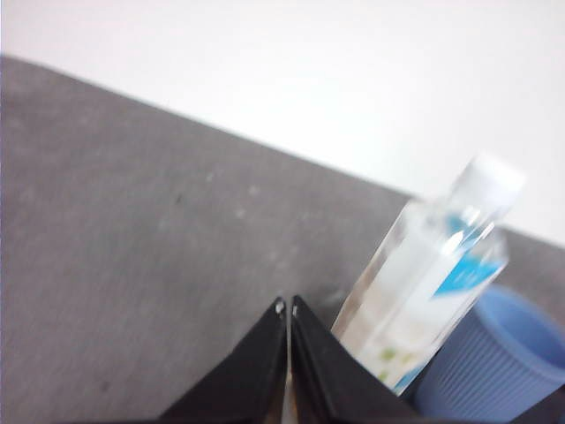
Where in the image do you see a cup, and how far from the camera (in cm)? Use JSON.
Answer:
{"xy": [494, 361], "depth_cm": 28.3}

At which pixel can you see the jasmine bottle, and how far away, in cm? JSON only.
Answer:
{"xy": [425, 275], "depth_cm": 21.7}

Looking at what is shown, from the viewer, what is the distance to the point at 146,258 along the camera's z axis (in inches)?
14.76

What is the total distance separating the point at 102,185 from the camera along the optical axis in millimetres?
447

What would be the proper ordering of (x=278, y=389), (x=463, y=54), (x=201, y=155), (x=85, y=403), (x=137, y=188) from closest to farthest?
(x=278, y=389), (x=85, y=403), (x=137, y=188), (x=201, y=155), (x=463, y=54)

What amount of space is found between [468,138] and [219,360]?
0.66 meters

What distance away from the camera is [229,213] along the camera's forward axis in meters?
0.50

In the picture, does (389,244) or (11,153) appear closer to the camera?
(389,244)

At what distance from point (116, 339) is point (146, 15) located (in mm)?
524

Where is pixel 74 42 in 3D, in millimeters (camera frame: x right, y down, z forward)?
(-339, -268, 635)

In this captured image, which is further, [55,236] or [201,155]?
[201,155]

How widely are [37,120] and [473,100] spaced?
0.69 m

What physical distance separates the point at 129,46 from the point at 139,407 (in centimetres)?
57.0

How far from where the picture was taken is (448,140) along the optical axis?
0.77m

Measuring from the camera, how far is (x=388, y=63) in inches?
26.86

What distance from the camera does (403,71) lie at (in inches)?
27.27

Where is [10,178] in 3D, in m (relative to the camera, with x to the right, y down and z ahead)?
(-0.275, -0.033, 0.396)

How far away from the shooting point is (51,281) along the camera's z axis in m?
0.31

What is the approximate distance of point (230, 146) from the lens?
2.240 feet
